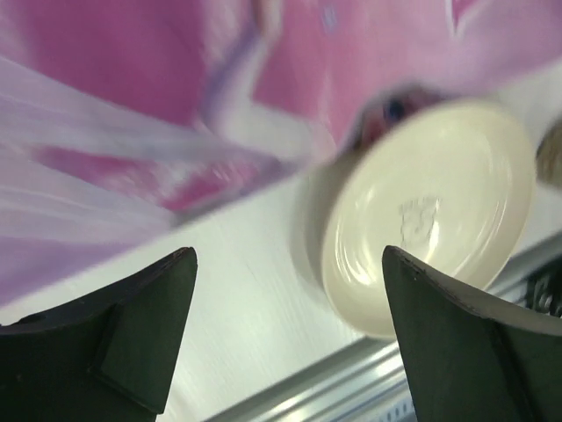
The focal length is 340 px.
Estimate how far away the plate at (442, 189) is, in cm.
27.1
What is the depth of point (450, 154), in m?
0.272
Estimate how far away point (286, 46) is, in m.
0.193
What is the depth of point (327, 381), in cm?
33.2
